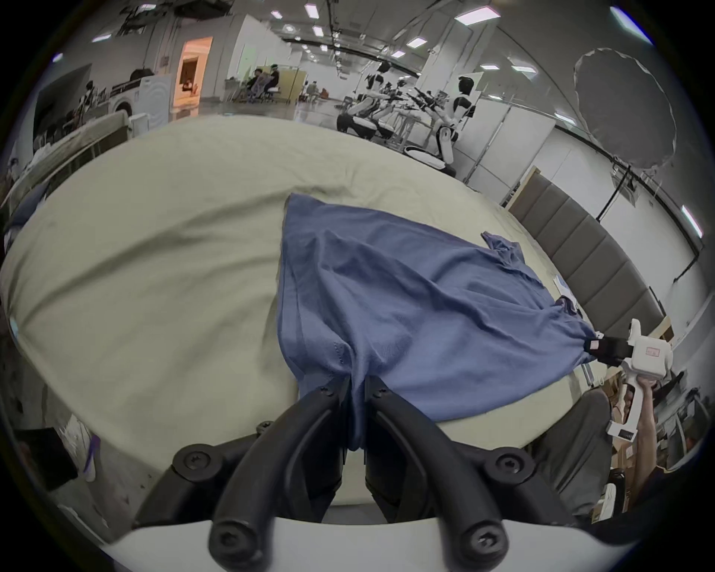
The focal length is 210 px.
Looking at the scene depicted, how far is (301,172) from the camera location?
14.41 inches

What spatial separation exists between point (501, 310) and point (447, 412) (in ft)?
0.685

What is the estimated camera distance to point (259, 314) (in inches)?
6.44

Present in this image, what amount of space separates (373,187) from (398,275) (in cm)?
30.2

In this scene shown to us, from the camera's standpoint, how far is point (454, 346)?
7.62 inches

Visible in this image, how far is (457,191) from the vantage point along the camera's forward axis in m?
0.771

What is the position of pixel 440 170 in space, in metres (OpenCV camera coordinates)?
(1.019, -1.439, 2.236)

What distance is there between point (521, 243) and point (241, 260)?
3.046 ft

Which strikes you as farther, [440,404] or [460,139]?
[460,139]

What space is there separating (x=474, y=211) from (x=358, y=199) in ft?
1.719

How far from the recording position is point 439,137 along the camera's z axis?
82.06 inches

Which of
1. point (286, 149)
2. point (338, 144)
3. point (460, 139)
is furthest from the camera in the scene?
point (460, 139)

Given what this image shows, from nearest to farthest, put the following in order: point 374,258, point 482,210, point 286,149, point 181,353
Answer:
point 181,353 < point 374,258 < point 286,149 < point 482,210

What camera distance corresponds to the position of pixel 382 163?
0.615 metres

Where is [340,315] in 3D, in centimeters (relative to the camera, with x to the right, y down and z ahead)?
(-1.2, 2.0, 14.2)

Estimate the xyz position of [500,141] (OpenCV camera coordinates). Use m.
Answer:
(2.194, -2.241, 2.243)

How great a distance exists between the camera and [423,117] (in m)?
2.797

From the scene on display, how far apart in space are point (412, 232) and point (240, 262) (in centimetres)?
23.9

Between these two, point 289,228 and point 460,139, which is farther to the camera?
point 460,139

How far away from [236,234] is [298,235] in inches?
2.89

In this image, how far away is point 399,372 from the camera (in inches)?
5.51

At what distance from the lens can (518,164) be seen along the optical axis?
6.464 ft
